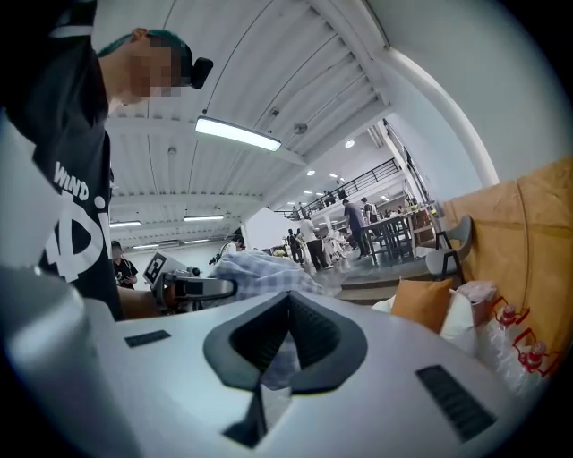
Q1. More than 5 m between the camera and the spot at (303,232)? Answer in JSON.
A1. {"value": false}

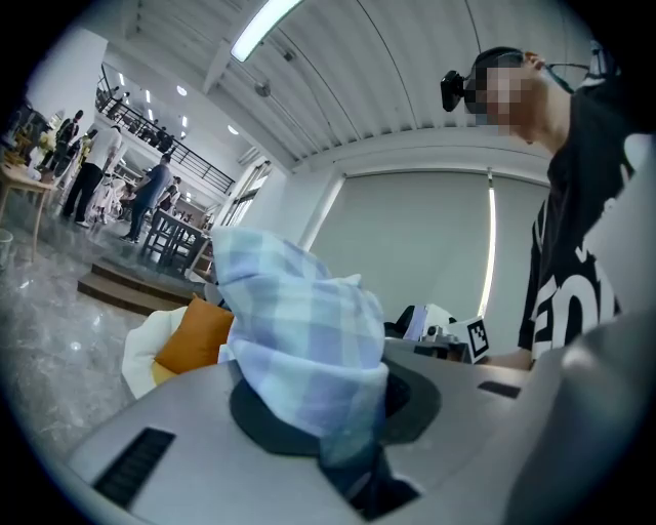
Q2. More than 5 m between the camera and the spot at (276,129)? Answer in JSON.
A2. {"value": false}

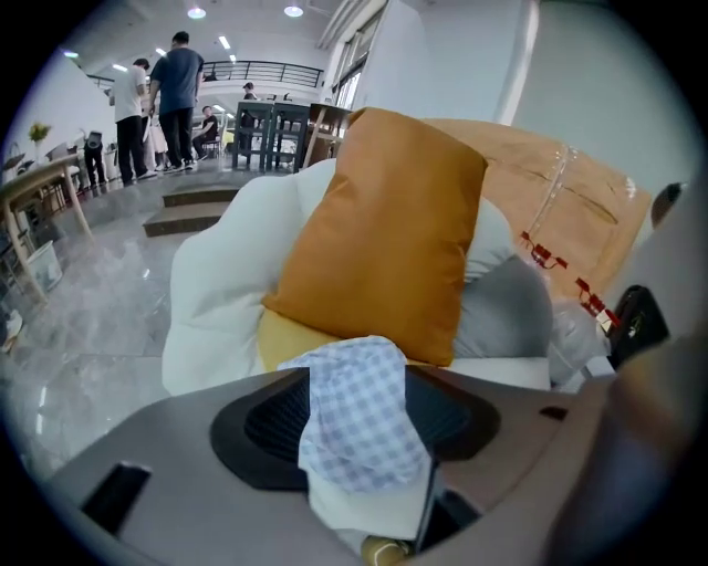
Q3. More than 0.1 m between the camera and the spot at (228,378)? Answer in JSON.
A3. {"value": true}

